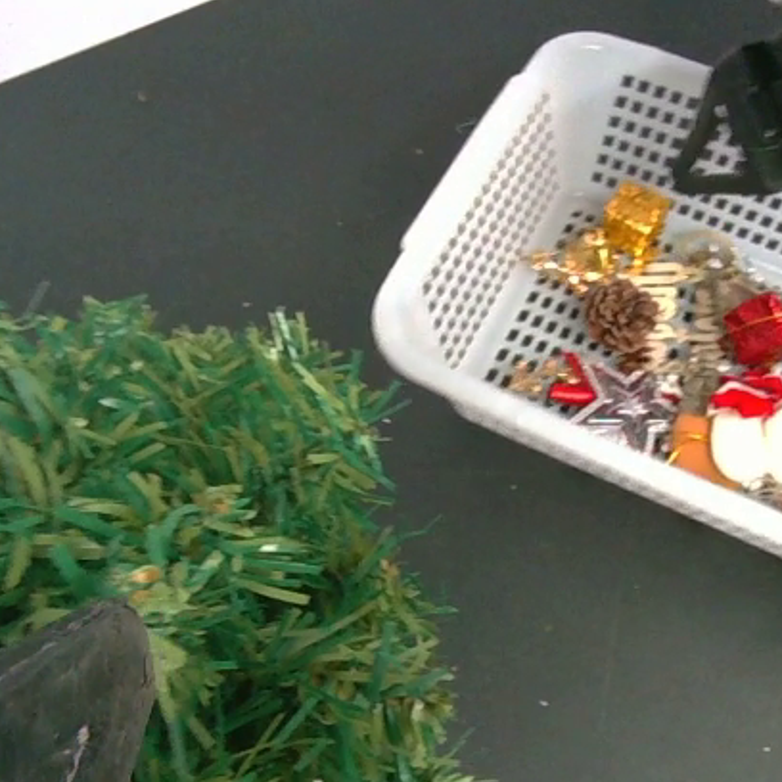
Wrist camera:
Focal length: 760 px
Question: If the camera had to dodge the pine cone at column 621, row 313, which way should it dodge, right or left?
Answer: left

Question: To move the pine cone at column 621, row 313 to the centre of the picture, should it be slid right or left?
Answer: left

